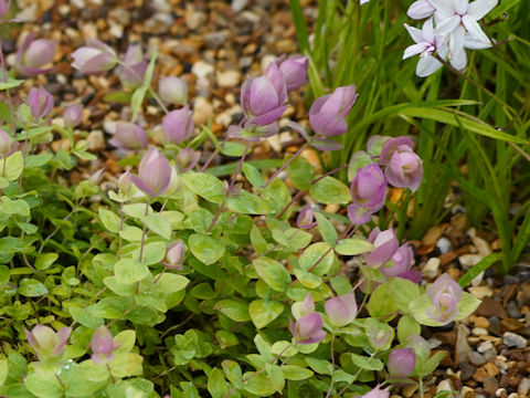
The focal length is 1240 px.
<question>How wide do my fingers need to spread to hold the pink flower bud @ (264,96), in inches? Use a full sentence.</question>
<answer>The pink flower bud @ (264,96) measures 0.8 inches across.</answer>
<question>What is the distance between the camera and the flower cluster @ (378,178), in inches? Use a full sentence.</question>
<answer>The distance from the camera to the flower cluster @ (378,178) is 20.5 inches.</answer>
<question>Distance of the white flower @ (426,48) from the lens, in inches? Use a full sentence.</question>
<answer>The camera is separated from the white flower @ (426,48) by 20.5 inches.</answer>
<question>I need the width of the brown pebble @ (490,309). (Unit: inches) Use a full sentence.</question>
<answer>A grasp on the brown pebble @ (490,309) requires a jaw opening of about 0.4 inches.</answer>
<question>Is the flower cluster @ (378,178) more than 2 inches wide, edge to edge? Return a boolean.</question>
<answer>False</answer>
